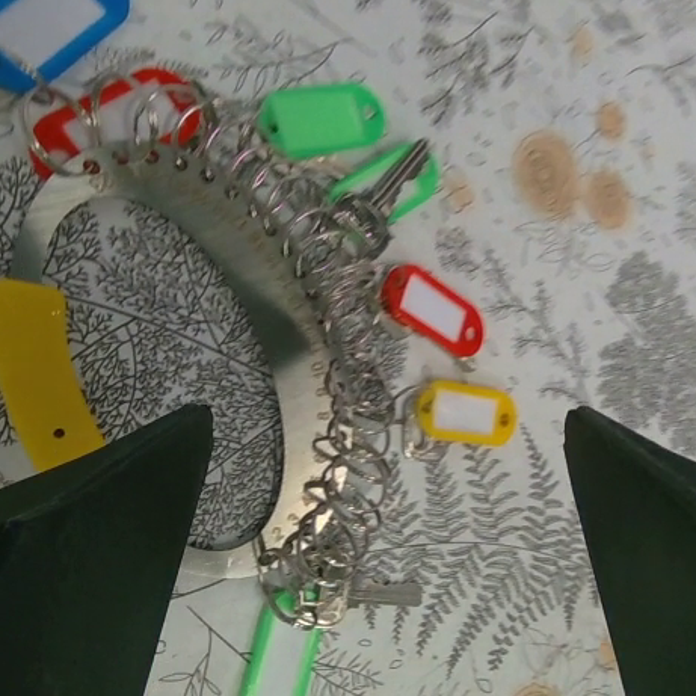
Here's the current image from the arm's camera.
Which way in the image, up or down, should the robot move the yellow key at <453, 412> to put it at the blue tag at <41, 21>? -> up
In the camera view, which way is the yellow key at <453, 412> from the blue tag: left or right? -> right
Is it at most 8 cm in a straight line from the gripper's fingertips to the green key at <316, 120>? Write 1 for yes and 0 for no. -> 0
